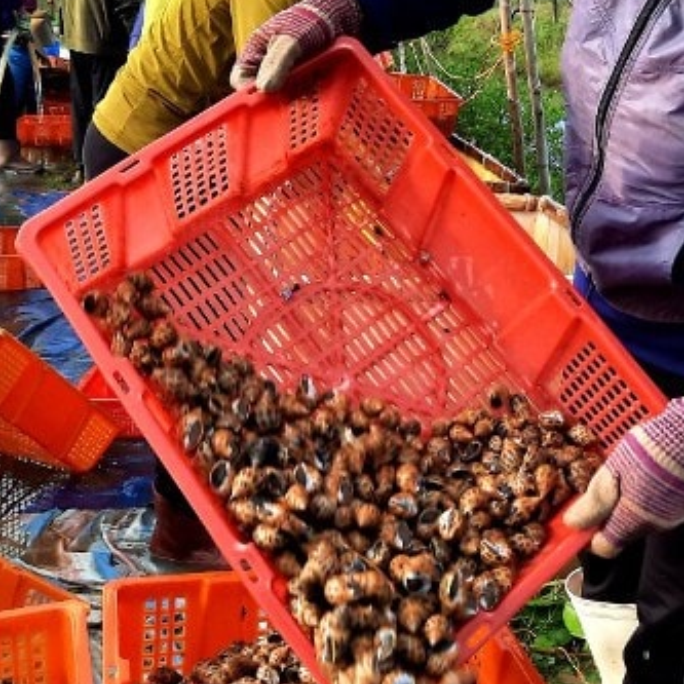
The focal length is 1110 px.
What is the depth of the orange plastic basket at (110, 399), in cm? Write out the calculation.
Edges: (85, 372), (137, 439)
Real span ≈ 28.5 cm
Apparent span = √((137 - 85)² + (439 - 372)²) = 85 px
Depth = focal length · real span / apparent span = 1110 · 28.5 / 85 = 372.2 cm
